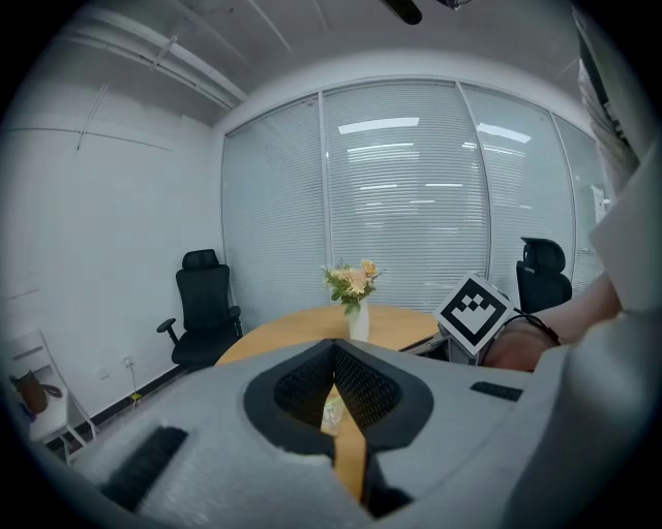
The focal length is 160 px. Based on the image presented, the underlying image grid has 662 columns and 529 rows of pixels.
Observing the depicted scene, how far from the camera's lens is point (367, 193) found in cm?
97.2

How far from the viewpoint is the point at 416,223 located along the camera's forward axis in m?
0.916

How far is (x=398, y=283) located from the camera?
100.7cm

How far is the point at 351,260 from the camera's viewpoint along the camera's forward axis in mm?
1077

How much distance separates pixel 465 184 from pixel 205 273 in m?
2.257

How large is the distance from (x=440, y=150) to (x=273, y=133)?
4.354 feet

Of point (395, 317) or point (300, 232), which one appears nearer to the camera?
point (395, 317)

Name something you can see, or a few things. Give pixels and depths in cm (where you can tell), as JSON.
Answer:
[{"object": "black office chair", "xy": [205, 311], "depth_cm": 122.2}, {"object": "cup", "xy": [331, 414]}]

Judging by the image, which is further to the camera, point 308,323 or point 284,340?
point 308,323

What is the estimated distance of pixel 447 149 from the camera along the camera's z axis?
76.3 cm

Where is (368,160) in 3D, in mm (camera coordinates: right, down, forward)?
(252, -698, 930)

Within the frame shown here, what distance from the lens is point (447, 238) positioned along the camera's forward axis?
87.0cm

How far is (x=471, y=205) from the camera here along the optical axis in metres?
0.785

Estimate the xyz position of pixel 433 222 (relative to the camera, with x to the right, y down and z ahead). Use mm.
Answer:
(656, -263, 881)

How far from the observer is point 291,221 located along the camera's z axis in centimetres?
116.7

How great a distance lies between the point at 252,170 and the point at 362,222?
43.03 inches

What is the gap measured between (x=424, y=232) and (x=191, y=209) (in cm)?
206.8

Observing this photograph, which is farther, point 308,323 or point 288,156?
point 288,156
